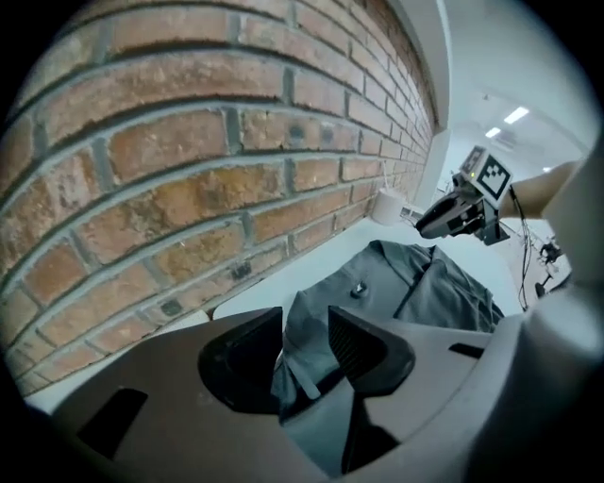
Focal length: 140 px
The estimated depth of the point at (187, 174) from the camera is 10.0 cm.
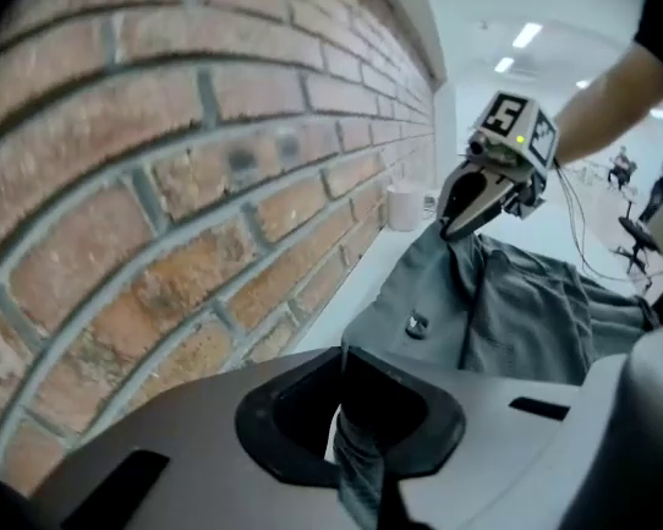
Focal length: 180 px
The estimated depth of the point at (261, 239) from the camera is 17.3 cm.
